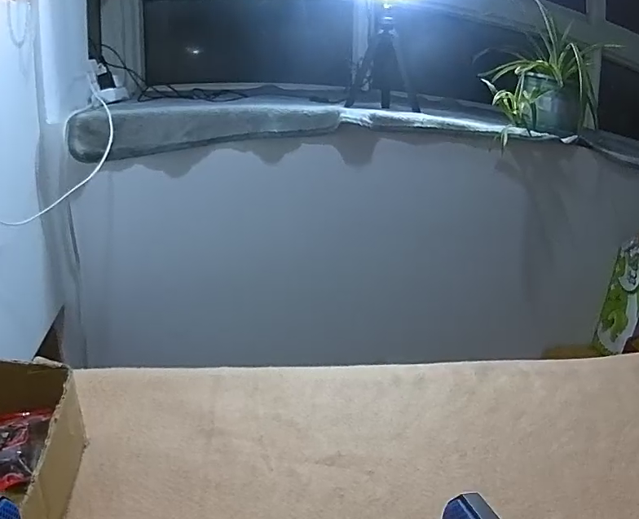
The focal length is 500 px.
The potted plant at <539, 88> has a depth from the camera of 31.1 in.
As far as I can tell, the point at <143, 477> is 11.6 in from the camera.
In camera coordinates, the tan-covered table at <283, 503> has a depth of 11.4 in.
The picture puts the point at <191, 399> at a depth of 14.9 in.
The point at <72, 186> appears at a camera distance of 28.4 in.
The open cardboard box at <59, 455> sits 9.9 in from the camera.
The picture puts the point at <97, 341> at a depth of 32.9 in.
